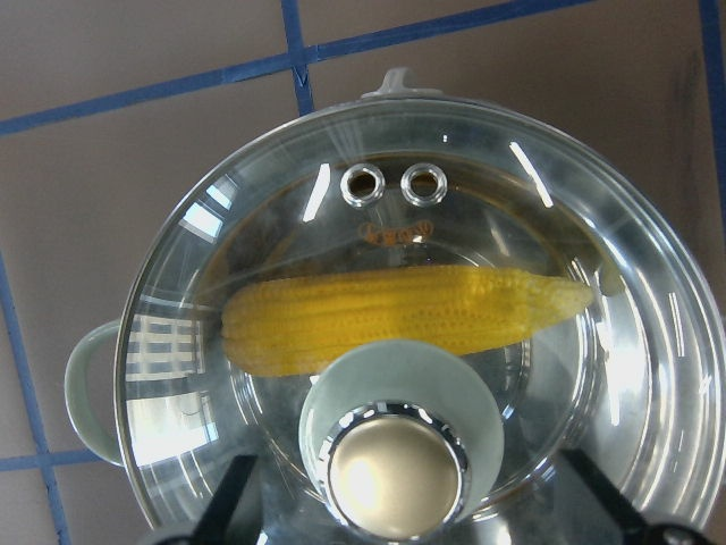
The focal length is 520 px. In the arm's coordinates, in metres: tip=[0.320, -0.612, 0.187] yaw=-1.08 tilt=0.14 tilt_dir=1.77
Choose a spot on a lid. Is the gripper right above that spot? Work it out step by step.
Lid: at (369, 192)
Where the gripper would land: (405, 466)
Offset right in the image ≈ -0.019 m
Offset up in the image ≈ 0.090 m
Image right, in the arm's axes = (cos(yaw), sin(yaw)) = (cos(-1.08), sin(-1.08)) = (0.471, -0.882)
Image up, in the arm's axes = (-sin(yaw), cos(yaw)) = (0.882, 0.471)
Move = offset right × image right + offset up × image up = -0.019 × (0.471, -0.882) + 0.090 × (0.882, 0.471) = (0.070, 0.059) m
New position = tip + move = (0.320, -0.612) + (0.070, 0.059) = (0.390, -0.553) m
Length of the move = √(0.070² + 0.059²) = 0.092 m
Lined up (within 0.02 m)? 0.092 ≥ 0.02, so no
